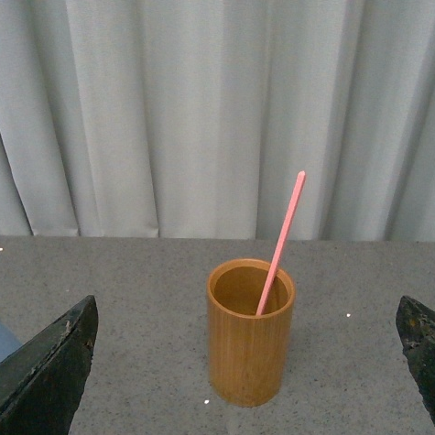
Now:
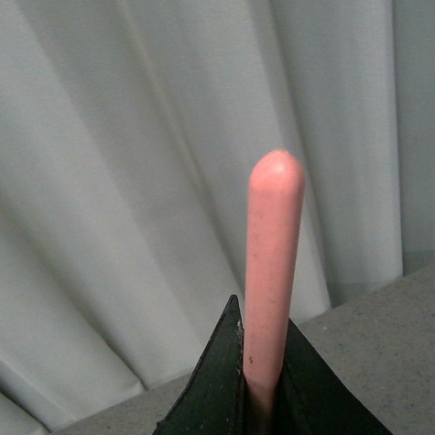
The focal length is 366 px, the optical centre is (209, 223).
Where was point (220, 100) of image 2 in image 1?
[307, 37]
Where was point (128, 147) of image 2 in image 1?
[240, 37]
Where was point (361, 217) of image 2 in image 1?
[367, 179]
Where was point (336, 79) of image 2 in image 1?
[389, 61]
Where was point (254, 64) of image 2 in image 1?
[339, 19]
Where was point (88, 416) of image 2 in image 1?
[112, 235]
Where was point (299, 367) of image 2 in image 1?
on the gripper
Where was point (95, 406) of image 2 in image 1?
[121, 229]
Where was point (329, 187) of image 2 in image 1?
[353, 147]
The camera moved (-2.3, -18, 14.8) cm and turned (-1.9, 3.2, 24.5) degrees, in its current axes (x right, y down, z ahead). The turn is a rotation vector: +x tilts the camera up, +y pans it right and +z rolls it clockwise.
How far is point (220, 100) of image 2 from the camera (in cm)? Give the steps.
Match in image 1: (307, 37)
Lens distortion: small
Corrected for the turn = (307, 37) rotated by (1.9, -3.2, -24.5) degrees = (199, 3)
Disparity in y = 3 - 100 = -97 px
Pixels from centre = 3 - 223 = -220 px
Depth = (focal length · move down - pixels from centre · move ahead) / disparity = (366 · (-18) - (-220) · 14.8) / (-97) = (-6588 - (-3256)) / (-97) = -3332 / (-97) = 34.4 cm
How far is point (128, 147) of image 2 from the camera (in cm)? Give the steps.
Match in image 1: (240, 37)
Lens distortion: small
Corrected for the turn = (240, 37) rotated by (1.9, -3.2, -24.5) degrees = (136, 30)
Disparity in y = 30 - 147 = -117 px
Pixels from centre = 30 - 223 = -193 px
Depth = (focal length · move down - pixels from centre · move ahead) / disparity = (366 · (-18) - (-193) · 14.8) / (-117) = (-6588 - (-2856.4)) / (-117) = -3731.6 / (-117) = 31.9 cm
